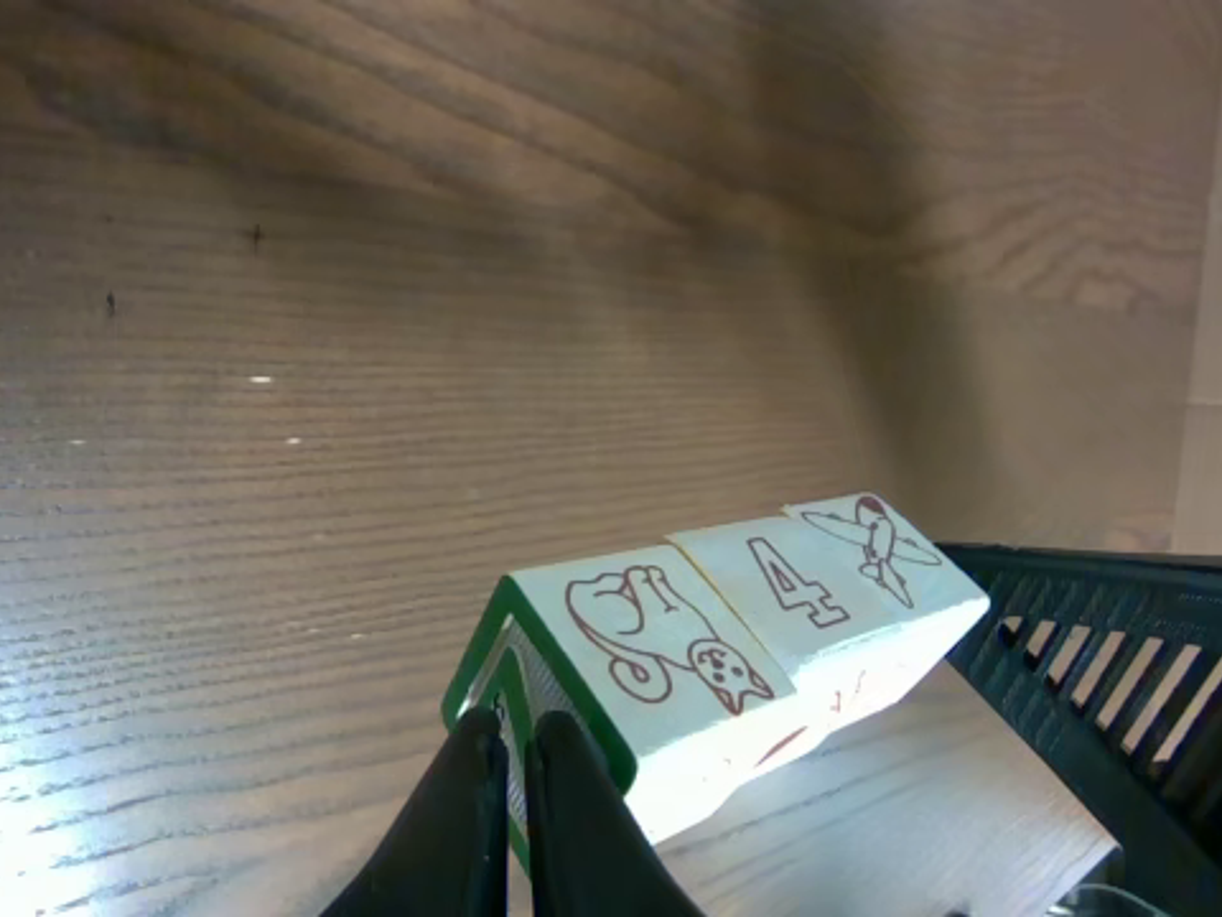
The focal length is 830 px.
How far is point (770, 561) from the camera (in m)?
0.12
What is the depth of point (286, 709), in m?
0.22
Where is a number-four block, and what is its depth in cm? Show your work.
Pixel: (721, 640)
Endpoints: (686, 534), (745, 779)
Size in the image = √((745 - 686)² + (779 - 534)²) = 252 px
Actual size ≈ 3.4 cm
Distance = focal length · actual size / size in the image = 830 · 3.4 / 252 = 11.2 cm
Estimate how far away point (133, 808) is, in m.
0.20
